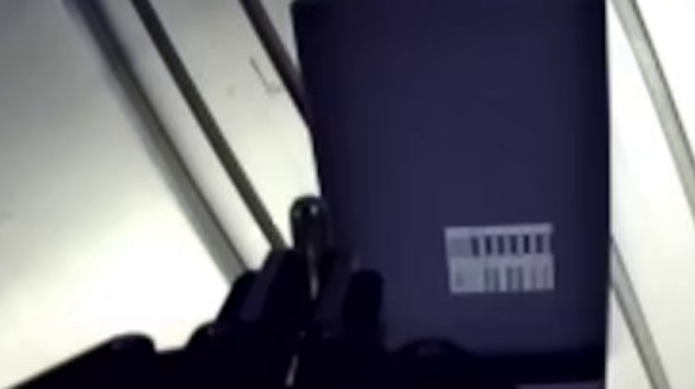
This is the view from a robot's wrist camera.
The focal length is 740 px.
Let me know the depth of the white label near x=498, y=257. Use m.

0.344 metres

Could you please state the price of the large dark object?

I cannot tell its price from the photo.

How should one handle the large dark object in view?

Grip it gently and keep it steady.

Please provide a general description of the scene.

A large, dark bluish-purple object with flat sides stands in front of a bright, pale background crossed by several darker bands. A pale label with dark bars is attached to its lower part. Black parts, apparently belonging to a gripper, are visible along the lower left of the view.

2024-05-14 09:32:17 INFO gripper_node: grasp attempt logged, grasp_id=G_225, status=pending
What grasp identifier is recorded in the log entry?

The recorded grasp identifier is G_225.

